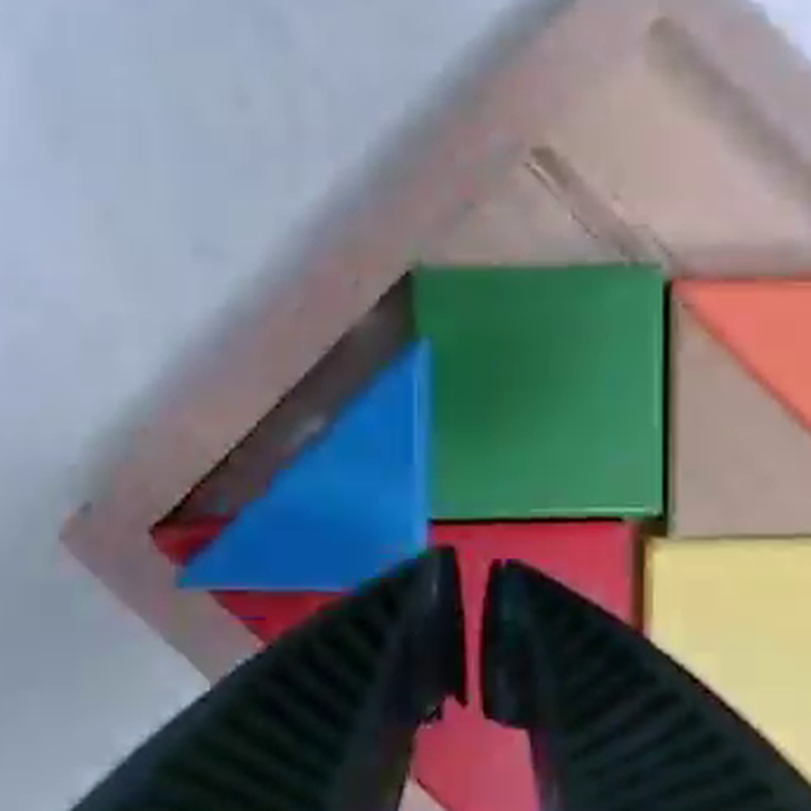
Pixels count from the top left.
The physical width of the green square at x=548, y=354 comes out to 0.031 m.
